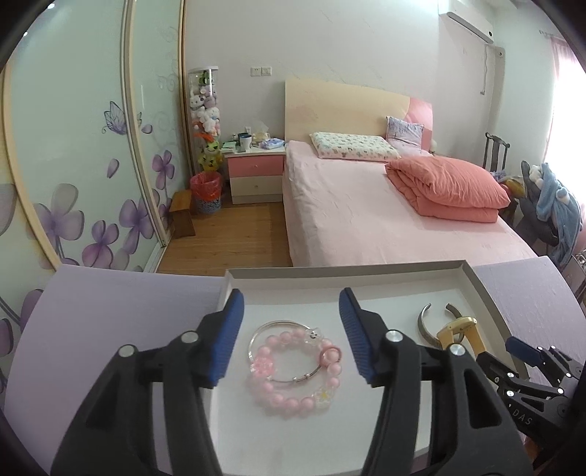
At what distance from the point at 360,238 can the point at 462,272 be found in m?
0.59

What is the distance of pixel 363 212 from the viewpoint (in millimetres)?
993

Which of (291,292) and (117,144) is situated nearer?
(291,292)

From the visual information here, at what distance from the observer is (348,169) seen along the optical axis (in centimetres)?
138.3

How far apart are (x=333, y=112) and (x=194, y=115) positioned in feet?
3.79

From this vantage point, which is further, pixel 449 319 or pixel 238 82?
pixel 238 82

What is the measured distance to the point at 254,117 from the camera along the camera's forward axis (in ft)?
5.67

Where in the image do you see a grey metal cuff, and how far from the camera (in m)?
(425,322), 0.216 m

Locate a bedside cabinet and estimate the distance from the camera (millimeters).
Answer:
(254, 171), 1691 millimeters

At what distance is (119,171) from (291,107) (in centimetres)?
139.9

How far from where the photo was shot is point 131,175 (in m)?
0.99

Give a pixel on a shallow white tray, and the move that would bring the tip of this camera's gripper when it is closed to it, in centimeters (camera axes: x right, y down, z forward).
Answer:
(329, 275), offset (4.2, 0.6, 11.9)

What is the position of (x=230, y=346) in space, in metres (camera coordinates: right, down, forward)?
(-0.027, 0.046, 0.086)

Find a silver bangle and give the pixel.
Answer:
(293, 366)

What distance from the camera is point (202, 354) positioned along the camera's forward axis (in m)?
0.07

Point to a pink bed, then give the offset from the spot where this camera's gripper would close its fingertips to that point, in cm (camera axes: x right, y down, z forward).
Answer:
[366, 204], offset (35.9, -20.2, 91.5)

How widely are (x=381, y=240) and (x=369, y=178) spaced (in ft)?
1.96

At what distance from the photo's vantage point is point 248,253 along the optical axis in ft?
4.55

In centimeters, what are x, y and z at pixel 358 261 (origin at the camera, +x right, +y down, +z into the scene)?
(22.3, 7.6, 74.3)

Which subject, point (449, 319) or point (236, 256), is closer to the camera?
point (449, 319)

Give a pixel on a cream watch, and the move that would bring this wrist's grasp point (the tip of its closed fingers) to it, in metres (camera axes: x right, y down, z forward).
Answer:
(463,331), offset (0.191, 0.068, 0.050)

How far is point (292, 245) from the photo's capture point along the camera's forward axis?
1.18 m

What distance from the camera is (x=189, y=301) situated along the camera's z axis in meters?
0.24
